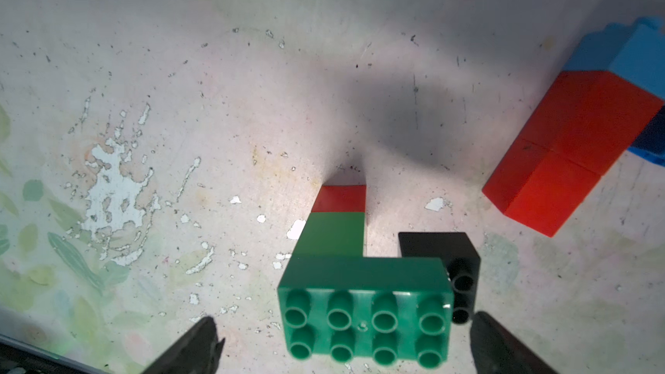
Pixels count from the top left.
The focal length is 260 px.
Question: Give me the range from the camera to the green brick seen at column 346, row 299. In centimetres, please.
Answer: 8.2cm.

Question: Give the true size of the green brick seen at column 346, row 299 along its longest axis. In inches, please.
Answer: 2.1in.

